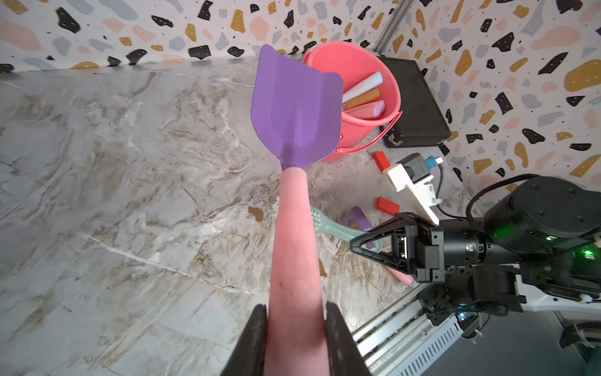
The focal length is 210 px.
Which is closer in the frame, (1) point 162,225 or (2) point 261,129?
(2) point 261,129

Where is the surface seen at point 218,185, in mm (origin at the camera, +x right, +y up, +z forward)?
(-171, 21, 461)

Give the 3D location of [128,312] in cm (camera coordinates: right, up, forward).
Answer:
(-27.8, -18.0, 34.8)

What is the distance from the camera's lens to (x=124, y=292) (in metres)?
0.356

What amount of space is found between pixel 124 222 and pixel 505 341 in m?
0.890

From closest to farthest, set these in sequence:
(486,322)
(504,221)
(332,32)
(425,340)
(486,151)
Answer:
(504,221) → (425,340) → (486,322) → (486,151) → (332,32)

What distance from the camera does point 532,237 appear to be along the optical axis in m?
0.205

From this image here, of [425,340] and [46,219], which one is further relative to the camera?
[425,340]

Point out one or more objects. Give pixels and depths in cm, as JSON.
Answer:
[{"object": "trowel", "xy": [296, 107], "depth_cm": 15.4}, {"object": "bucket", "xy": [354, 62], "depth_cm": 49.3}]

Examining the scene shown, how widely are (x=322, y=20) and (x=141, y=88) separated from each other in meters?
0.542

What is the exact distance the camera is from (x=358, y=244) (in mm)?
302

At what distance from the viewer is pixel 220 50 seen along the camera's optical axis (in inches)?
23.48

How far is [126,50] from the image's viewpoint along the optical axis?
501 millimetres

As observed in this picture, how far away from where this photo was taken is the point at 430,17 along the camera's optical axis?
67.4 cm

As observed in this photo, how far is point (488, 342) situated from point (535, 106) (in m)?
0.559

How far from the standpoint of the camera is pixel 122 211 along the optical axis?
1.300 ft

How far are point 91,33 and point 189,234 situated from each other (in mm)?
454

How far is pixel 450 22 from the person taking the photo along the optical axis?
2.081ft
